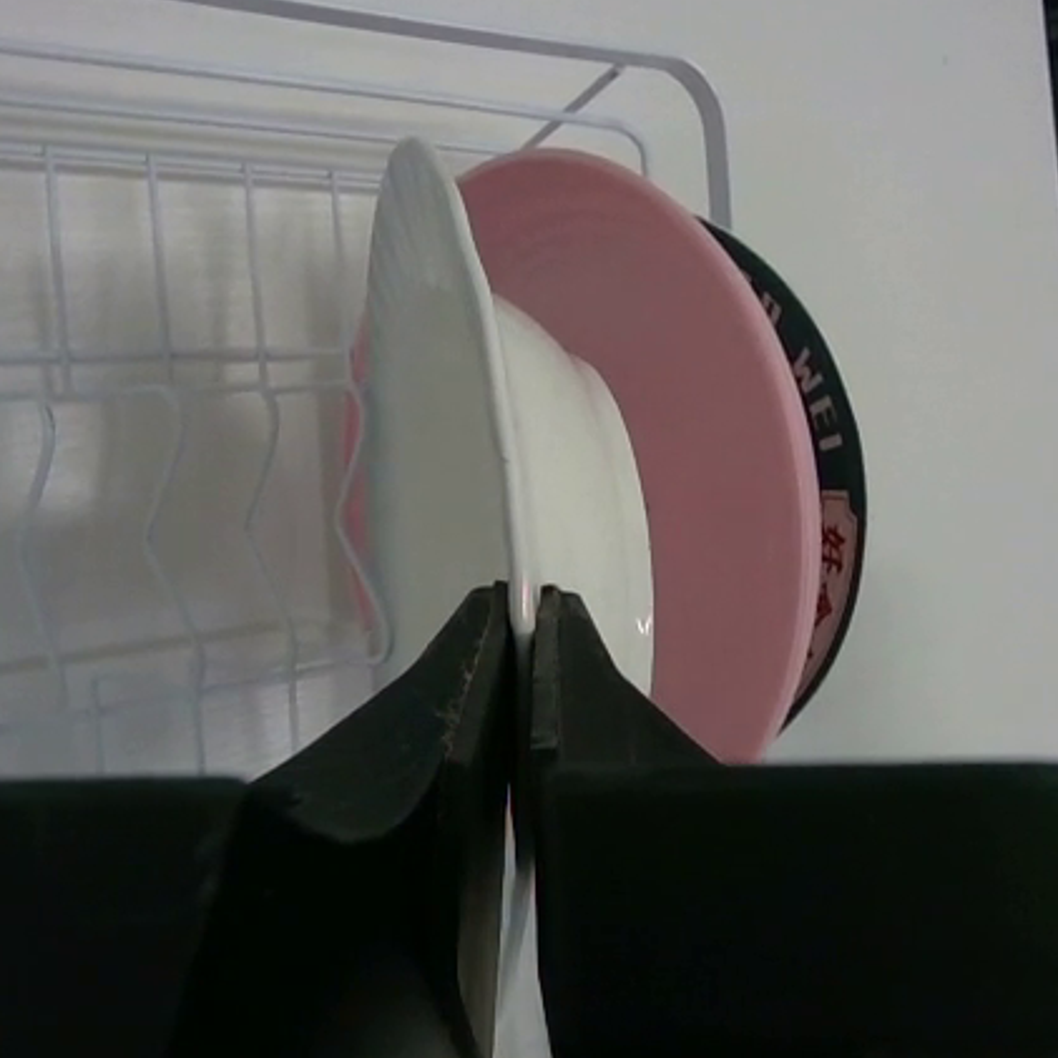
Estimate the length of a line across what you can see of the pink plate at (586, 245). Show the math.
Real size ≈ 14.5 cm
Opposite edges: (571, 152), (788, 704)
Size in the image = √((788 − 571)² + (704 − 152)²) = 593 px
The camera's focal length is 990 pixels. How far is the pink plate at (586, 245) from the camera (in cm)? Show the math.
Distance from the camera = focal length × real size ÷ size in the image = 990 × 14.5 ÷ 593 = 24.2 cm
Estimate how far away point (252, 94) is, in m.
0.342
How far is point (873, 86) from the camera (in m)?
0.503
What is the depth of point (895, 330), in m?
0.514
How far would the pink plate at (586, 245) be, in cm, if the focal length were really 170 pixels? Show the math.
Distance from the camera = focal length × real size ÷ size in the image = 170 × 14.5 ÷ 593 = 4.2 cm
